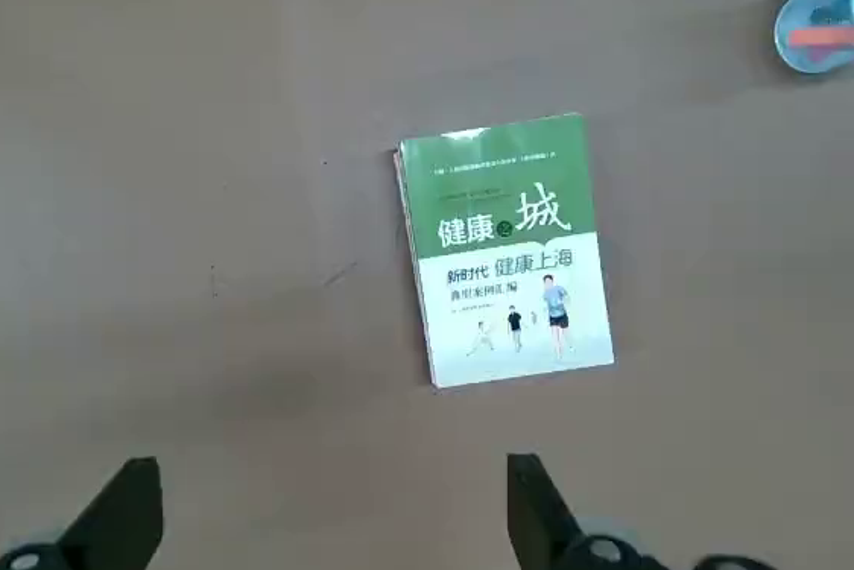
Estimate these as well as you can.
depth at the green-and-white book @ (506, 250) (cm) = 55.9
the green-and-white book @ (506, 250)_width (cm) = 17.9
